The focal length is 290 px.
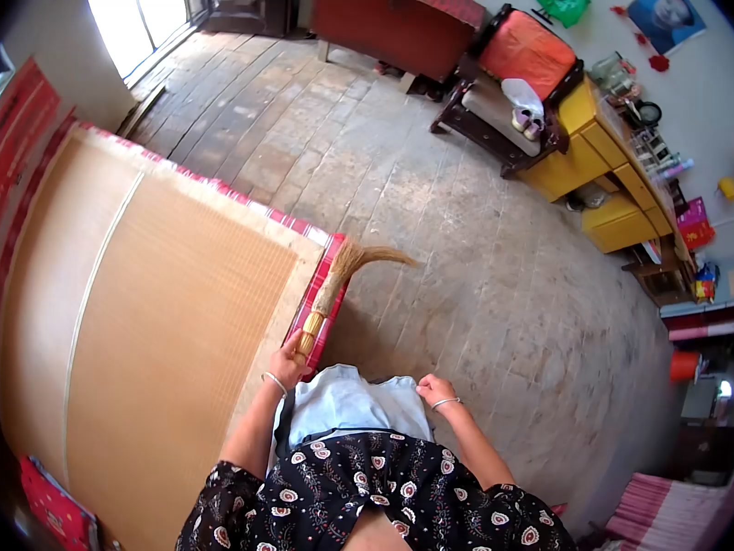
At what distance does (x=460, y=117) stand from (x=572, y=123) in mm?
698

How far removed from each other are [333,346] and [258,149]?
1.098m

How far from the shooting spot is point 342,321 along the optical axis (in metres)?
1.300

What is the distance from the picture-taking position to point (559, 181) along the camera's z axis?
4.865 feet

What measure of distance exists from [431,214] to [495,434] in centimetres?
136.8

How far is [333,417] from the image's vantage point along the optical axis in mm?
419

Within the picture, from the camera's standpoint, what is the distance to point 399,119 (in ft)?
5.161

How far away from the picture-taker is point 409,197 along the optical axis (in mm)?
1490

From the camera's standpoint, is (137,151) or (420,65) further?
(420,65)

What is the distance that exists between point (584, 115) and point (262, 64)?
2.034 metres

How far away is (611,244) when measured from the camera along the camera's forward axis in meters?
1.809

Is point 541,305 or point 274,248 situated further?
point 541,305

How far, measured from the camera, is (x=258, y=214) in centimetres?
82.0

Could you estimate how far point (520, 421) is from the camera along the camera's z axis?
142.0cm

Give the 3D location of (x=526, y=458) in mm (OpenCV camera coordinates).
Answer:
(1052, 1219, 1365)

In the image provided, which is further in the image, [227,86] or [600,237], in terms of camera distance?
[600,237]

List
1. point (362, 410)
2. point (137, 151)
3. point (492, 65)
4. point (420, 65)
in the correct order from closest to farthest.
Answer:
point (362, 410)
point (137, 151)
point (492, 65)
point (420, 65)

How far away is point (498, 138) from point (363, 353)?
139.5cm

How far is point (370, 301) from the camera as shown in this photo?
1.364 meters

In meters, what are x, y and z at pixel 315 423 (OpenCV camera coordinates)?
(-0.085, 0.242, 0.415)

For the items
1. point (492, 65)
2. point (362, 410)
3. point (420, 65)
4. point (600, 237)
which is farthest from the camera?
point (600, 237)

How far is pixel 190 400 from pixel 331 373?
1.648 ft

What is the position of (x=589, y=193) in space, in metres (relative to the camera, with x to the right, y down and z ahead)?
(1.717, -0.633, 1.625)
